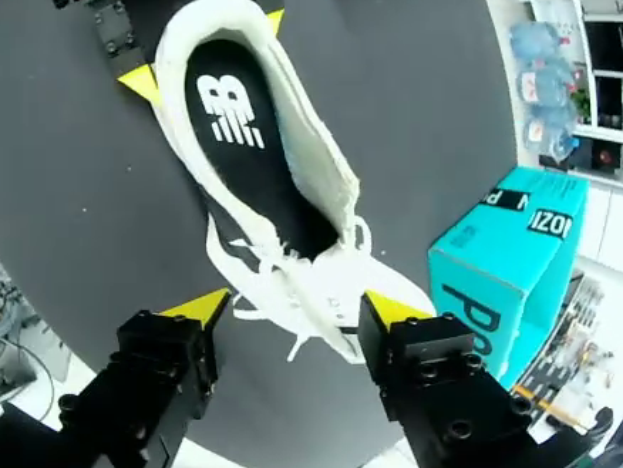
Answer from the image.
The shoebox at [509, 263] vs the trainer at [312, 171]: is the first one nearer the camera?
Answer: no
From the camera, how far is the surface at [56, 121]?
Answer: 15.6 cm
How far does the camera sit from the surface at [86, 164]?
Answer: 18.0 cm
